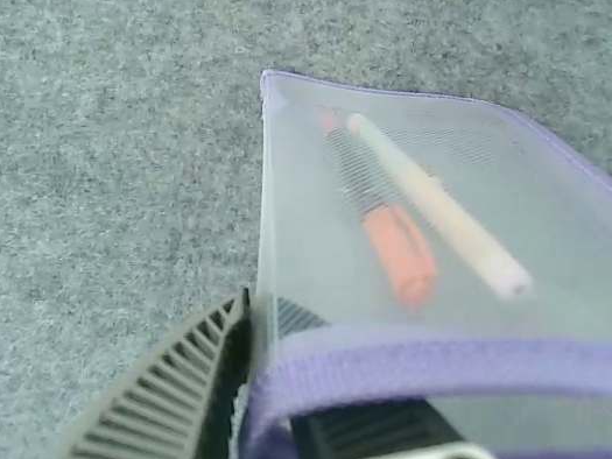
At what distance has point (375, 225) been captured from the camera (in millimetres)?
247

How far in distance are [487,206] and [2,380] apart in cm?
24.5

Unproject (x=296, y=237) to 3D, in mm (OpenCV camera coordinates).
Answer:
(-4, 4, 244)

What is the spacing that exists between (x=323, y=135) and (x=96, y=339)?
14.8 cm

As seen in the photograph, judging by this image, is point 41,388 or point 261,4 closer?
point 41,388

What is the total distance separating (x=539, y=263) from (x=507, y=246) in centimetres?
1.6

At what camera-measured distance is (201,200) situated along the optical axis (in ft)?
0.870

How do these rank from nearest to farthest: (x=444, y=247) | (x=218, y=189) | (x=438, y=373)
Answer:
(x=438, y=373) → (x=444, y=247) → (x=218, y=189)

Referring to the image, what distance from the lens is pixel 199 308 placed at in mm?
259

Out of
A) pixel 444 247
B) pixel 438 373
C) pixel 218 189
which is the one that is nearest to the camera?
pixel 438 373

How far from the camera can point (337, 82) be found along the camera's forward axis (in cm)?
27.6

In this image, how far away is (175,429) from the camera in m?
0.085

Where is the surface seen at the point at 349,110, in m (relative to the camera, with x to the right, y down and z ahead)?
(0.021, -0.058, 0.257)

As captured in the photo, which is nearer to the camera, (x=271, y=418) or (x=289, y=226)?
(x=271, y=418)

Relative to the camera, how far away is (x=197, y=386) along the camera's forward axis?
0.095 meters

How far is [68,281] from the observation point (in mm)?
258

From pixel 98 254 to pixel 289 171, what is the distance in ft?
0.340

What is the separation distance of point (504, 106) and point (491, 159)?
0.141 ft

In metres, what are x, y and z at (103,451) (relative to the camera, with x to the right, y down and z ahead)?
(-0.031, 0.033, 0.080)

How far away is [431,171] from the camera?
25.1 cm

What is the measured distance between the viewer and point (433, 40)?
0.926ft

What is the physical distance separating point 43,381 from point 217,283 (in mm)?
94

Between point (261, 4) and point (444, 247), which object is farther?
point (261, 4)
